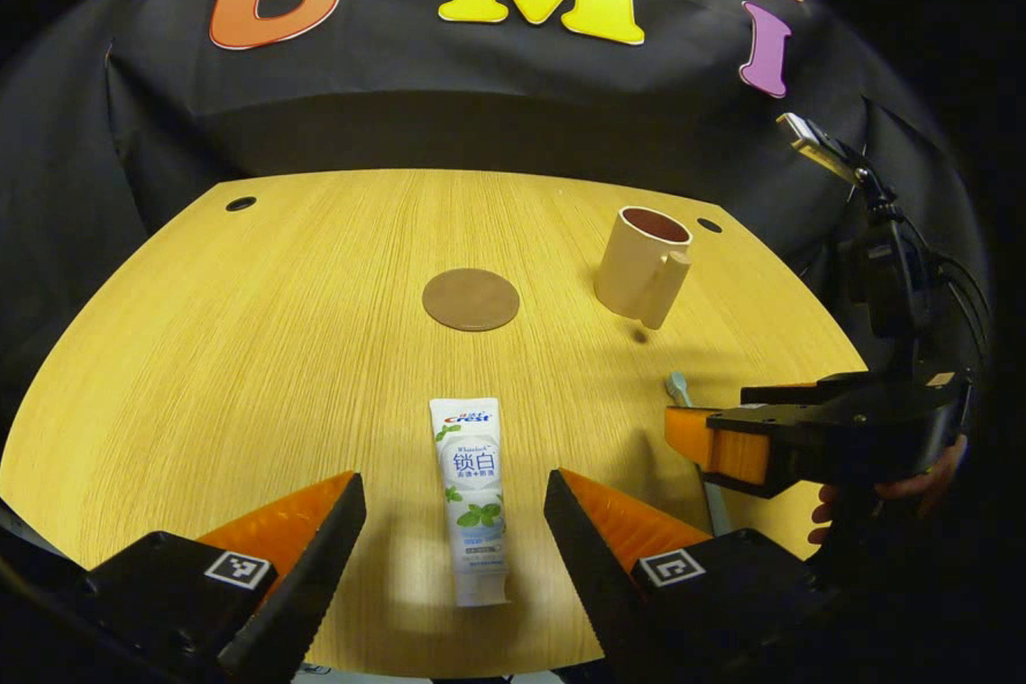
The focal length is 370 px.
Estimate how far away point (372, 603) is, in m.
0.154
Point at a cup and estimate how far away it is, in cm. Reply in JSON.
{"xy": [644, 260], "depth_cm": 29.7}
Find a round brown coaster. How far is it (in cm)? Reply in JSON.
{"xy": [470, 298], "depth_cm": 34.5}
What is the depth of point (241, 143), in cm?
49.8
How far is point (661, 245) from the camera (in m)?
0.278
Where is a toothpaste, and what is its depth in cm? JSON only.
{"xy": [480, 548], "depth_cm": 16.7}
